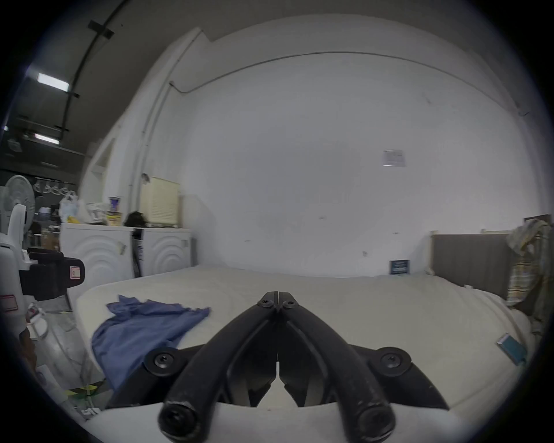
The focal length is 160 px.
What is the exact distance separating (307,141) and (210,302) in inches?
54.82

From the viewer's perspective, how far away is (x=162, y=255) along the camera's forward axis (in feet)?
3.690

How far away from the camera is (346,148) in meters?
1.222

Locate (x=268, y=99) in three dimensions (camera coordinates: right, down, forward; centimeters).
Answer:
(-9.3, -134.3, 147.9)

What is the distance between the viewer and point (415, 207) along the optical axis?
3.350ft

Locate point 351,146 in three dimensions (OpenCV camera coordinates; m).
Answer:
(0.628, -0.636, 1.209)

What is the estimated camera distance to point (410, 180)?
40.98 inches

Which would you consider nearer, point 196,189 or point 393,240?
point 393,240

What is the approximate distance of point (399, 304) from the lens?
543mm

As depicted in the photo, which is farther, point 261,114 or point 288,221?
point 261,114

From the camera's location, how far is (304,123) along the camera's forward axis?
134.3 centimetres

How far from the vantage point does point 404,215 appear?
1.049 m

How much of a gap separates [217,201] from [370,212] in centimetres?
139.9

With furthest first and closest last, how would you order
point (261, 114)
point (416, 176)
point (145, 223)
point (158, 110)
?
1. point (158, 110)
2. point (261, 114)
3. point (145, 223)
4. point (416, 176)

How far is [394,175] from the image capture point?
108.9 centimetres

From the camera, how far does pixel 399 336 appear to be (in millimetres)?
337

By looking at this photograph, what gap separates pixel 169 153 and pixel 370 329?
8.967ft

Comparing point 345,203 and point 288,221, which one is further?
point 288,221

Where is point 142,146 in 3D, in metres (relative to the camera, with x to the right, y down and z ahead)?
(-1.769, -0.986, 1.526)

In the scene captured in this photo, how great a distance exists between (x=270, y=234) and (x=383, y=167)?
1.112 m

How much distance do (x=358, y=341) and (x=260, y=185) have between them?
1.327 metres

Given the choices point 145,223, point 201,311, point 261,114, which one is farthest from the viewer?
point 261,114

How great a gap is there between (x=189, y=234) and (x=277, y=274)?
0.947 m
